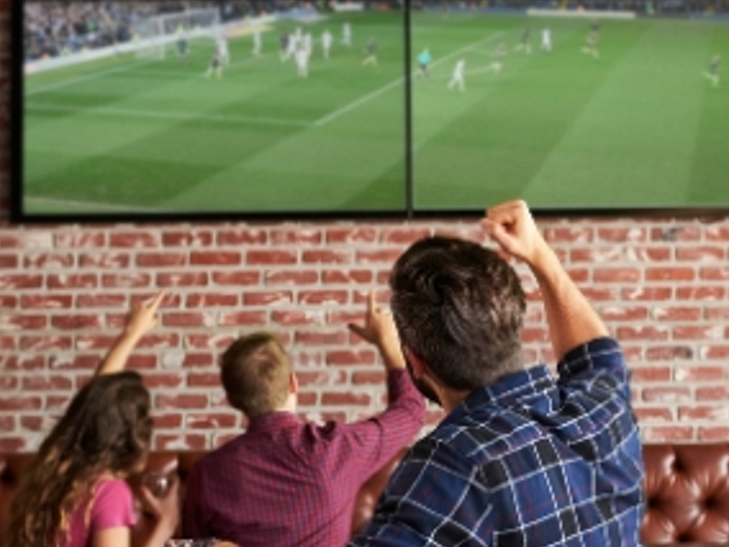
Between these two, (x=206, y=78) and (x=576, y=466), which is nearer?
(x=576, y=466)

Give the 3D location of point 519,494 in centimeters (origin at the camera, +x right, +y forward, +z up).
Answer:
(20, 235, -28)

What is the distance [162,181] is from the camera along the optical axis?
6.23 meters

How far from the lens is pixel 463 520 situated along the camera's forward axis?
2.32 meters

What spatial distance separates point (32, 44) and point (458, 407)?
406 cm

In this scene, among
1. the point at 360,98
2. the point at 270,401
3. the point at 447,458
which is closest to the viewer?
the point at 447,458

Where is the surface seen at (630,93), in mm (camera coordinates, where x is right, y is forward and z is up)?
(884, 6183, 598)

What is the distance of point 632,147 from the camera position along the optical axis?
6187mm

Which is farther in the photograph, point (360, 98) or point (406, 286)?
point (360, 98)

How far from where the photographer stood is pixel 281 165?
622 cm

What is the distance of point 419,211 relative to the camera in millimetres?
6189

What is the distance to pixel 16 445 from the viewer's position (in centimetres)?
627

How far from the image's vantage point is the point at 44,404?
20.6 ft

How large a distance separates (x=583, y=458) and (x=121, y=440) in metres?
1.94

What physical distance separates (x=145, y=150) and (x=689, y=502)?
212 cm

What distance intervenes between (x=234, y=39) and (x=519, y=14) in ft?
3.12

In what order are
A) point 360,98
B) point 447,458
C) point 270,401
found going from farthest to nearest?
point 360,98, point 270,401, point 447,458

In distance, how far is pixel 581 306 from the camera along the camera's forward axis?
2.76 meters

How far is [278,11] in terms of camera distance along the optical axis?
6.22 metres

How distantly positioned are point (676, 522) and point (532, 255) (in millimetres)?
3493

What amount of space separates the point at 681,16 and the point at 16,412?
2567 millimetres

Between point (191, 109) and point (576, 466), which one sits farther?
point (191, 109)

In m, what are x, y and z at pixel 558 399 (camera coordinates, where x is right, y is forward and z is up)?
(0.27, 2.56, -0.17)
